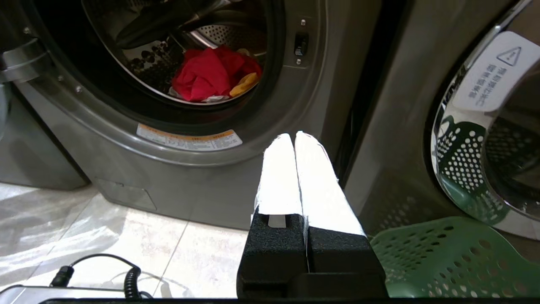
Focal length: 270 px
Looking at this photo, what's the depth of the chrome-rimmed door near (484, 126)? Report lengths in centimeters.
36.0 cm
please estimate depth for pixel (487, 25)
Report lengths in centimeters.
28.5 cm
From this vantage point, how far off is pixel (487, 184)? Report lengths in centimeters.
42.5 cm
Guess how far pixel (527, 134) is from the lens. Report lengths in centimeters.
36.1 cm
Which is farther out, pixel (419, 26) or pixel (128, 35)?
Pixel (128, 35)
